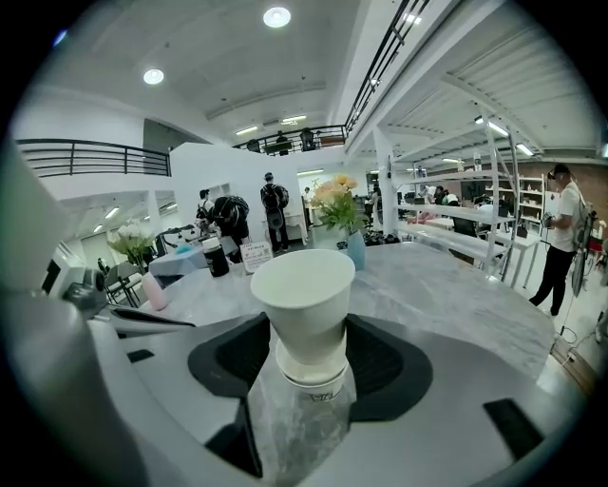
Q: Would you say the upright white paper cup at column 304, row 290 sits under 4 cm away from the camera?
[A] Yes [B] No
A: [B]
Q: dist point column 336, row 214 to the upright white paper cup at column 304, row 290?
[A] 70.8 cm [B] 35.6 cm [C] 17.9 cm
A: [B]
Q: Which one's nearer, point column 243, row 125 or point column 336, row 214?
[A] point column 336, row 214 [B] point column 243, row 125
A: [A]
